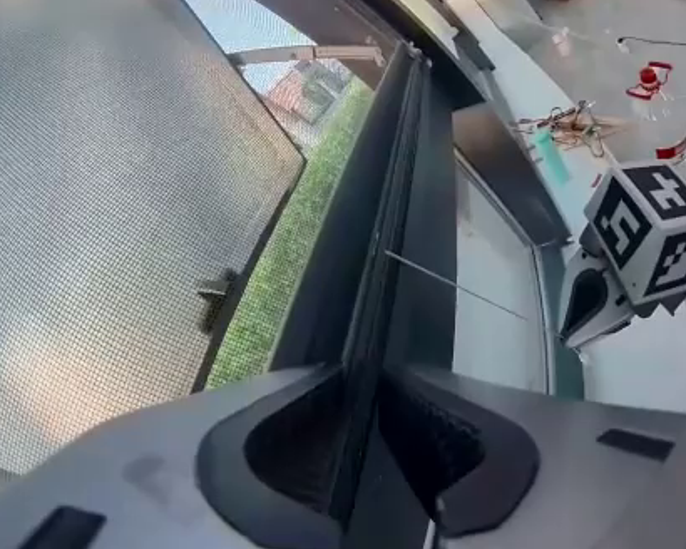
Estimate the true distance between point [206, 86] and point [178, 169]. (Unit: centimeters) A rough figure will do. 20
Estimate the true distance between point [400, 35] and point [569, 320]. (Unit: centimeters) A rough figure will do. 48
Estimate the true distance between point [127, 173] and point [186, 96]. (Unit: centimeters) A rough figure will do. 19
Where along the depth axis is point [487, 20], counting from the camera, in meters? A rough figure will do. 1.39
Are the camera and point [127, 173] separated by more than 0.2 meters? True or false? true
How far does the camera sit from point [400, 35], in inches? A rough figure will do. 12
